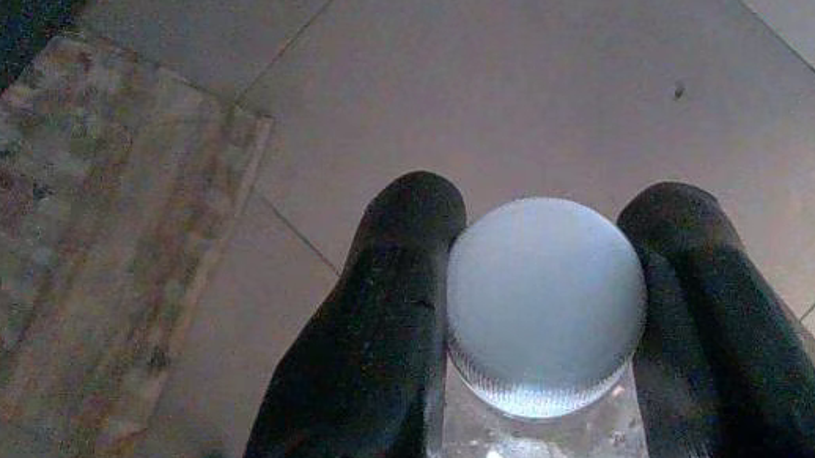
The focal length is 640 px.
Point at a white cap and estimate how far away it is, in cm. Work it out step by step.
Pixel: (546, 291)
Edge pixels: (545, 199), (545, 416)
Span in pixels = 416 − 199 = 217 px
Real span ≈ 2.9 cm
Distance from the camera = focal length × real span ÷ span in pixels = 640 × 2.9 ÷ 217 = 8.6 cm
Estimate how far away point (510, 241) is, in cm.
8.8
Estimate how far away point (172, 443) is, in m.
0.711
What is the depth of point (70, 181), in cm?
72.0
